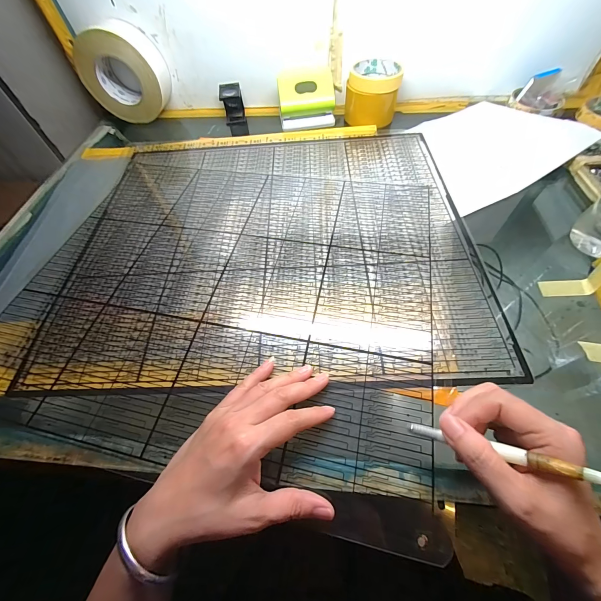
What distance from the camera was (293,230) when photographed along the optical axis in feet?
1.246

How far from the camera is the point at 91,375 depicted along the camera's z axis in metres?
0.288

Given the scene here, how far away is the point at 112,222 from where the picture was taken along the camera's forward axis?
16.40 inches

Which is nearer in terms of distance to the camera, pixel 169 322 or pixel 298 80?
pixel 169 322

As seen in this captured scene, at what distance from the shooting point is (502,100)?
546mm

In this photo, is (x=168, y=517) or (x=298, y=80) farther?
(x=298, y=80)

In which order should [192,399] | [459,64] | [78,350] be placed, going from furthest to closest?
1. [459,64]
2. [78,350]
3. [192,399]

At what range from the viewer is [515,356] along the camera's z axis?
269mm

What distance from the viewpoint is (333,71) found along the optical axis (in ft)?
1.708

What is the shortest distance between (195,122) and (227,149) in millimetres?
198

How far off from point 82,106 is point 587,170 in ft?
3.539

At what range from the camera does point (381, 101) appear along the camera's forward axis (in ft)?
1.651

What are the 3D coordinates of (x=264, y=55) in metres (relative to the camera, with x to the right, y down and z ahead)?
(-0.068, -0.467, 0.536)

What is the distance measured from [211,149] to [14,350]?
0.414 metres

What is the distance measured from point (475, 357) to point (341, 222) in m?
0.228

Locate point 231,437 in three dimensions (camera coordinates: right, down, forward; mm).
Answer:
(-51, 100, 205)

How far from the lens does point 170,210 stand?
421 mm

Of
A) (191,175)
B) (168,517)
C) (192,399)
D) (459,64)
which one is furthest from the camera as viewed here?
(459,64)

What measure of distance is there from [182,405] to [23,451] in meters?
0.149

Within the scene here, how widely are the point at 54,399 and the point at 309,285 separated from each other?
0.284 metres

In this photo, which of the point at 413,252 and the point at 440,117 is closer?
the point at 413,252

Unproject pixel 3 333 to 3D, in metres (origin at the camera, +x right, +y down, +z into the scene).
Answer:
(-0.342, 0.038, 0.323)

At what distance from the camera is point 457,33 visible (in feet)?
1.603
